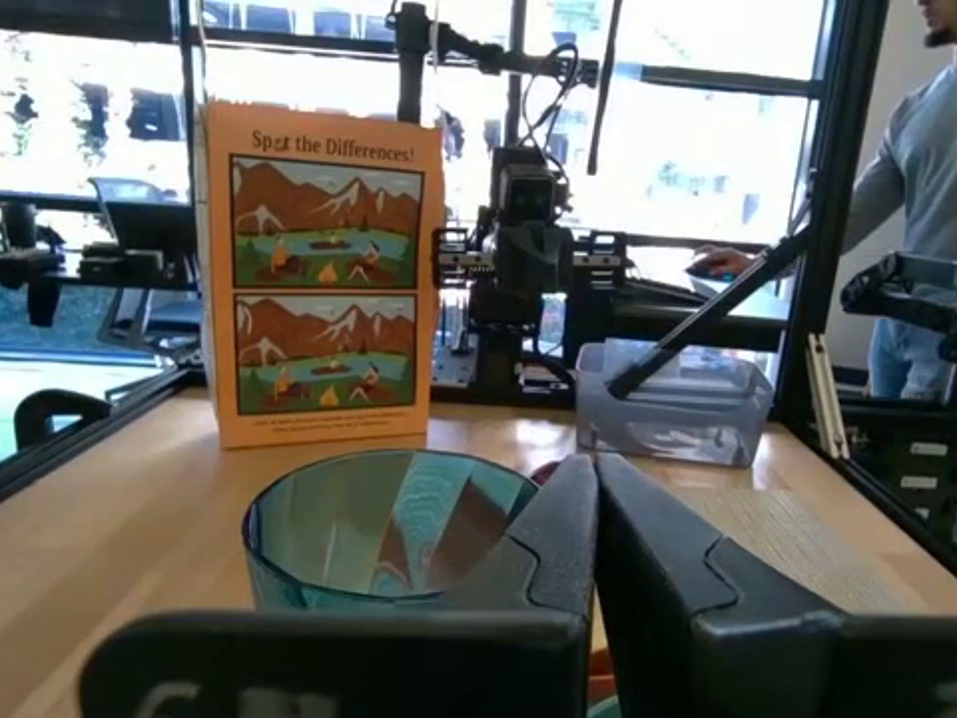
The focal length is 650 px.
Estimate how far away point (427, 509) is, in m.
0.23
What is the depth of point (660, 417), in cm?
64.3
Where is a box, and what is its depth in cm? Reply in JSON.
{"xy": [692, 417], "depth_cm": 64.2}
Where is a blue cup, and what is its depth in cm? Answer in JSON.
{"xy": [369, 529], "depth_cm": 22.3}
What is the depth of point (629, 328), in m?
1.13
